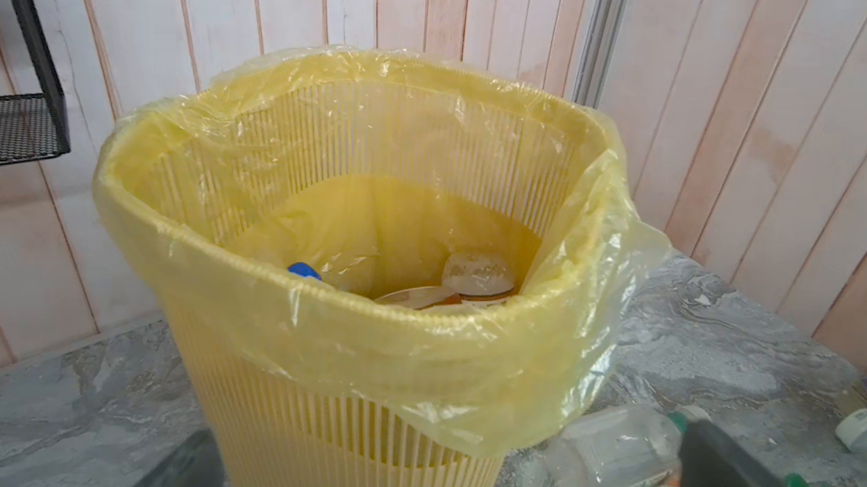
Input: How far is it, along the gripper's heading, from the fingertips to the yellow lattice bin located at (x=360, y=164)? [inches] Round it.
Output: Around 12 in
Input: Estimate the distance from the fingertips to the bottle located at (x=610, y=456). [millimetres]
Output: Around 346 mm
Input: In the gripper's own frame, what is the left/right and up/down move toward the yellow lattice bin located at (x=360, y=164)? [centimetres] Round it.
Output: 8 cm to the left, then 8 cm down
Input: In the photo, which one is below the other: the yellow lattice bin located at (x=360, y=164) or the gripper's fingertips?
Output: The gripper's fingertips
